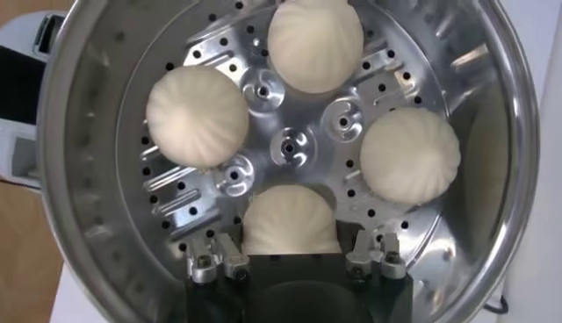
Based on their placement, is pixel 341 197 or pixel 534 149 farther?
pixel 341 197

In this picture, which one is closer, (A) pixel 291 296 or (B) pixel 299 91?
(A) pixel 291 296

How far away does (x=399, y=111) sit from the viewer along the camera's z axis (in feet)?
0.727

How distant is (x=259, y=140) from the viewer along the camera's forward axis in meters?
0.246

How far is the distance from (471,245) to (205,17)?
269 mm

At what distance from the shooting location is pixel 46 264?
109.0 centimetres

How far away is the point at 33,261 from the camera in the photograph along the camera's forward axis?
108.7cm

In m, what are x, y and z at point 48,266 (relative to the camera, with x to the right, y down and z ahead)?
(-0.893, 0.380, 1.090)

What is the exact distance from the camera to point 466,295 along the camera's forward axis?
0.585 feet

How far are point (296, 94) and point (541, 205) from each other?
40.6 centimetres

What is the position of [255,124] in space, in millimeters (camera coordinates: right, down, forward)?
(-23, -36, 246)

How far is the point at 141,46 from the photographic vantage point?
0.229 m

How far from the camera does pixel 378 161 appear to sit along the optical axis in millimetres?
220

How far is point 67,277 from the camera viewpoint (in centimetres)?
37.4

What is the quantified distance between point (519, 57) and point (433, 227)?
0.447 feet

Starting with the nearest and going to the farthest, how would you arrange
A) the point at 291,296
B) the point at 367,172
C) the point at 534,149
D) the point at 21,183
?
the point at 291,296 → the point at 534,149 → the point at 367,172 → the point at 21,183

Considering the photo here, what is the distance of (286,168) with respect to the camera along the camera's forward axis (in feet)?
0.810

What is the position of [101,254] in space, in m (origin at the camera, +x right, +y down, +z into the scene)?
(-0.115, 0.055, 0.181)

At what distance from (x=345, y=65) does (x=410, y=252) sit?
165 mm

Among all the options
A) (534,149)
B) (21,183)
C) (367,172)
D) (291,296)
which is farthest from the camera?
(21,183)

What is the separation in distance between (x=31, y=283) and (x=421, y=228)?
1.417 m

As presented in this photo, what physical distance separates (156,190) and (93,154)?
0.180ft

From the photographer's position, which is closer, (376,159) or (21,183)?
(376,159)
